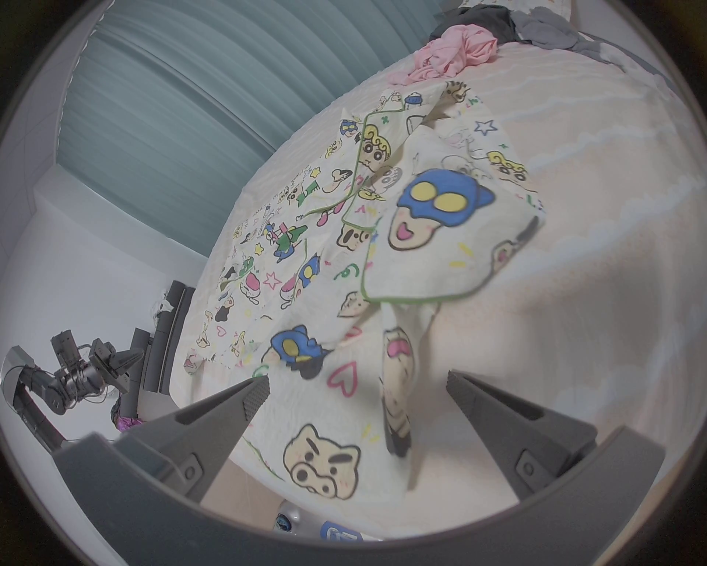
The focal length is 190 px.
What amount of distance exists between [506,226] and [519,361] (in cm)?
6.6

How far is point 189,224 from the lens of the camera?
1.584 m

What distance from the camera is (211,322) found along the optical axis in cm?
28.8

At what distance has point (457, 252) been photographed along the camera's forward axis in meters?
0.078

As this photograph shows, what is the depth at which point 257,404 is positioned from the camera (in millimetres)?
77

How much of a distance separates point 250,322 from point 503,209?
26.6cm

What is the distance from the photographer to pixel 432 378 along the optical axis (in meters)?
0.094

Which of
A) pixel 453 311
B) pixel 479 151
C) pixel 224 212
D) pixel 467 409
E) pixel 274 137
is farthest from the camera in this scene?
pixel 224 212

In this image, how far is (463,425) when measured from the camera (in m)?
0.074

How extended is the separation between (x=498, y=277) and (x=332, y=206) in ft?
0.637

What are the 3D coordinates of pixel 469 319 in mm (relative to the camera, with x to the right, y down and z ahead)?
(64, 20, 94)

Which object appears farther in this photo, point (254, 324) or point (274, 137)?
point (274, 137)

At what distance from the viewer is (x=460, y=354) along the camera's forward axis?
0.090 m

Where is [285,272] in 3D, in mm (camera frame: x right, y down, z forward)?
(-82, -14, 225)

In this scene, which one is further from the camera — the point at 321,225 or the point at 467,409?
the point at 321,225

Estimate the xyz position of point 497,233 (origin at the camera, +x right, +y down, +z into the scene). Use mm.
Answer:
(69, -24, 76)

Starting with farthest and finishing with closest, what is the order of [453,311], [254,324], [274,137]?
[274,137]
[254,324]
[453,311]

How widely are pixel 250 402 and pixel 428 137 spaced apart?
0.238 m

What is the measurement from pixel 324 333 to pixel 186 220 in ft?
7.605

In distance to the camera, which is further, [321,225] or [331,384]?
[321,225]

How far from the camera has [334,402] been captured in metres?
0.119

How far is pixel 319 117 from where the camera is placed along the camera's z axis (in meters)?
0.757

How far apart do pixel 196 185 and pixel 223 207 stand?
0.337 meters
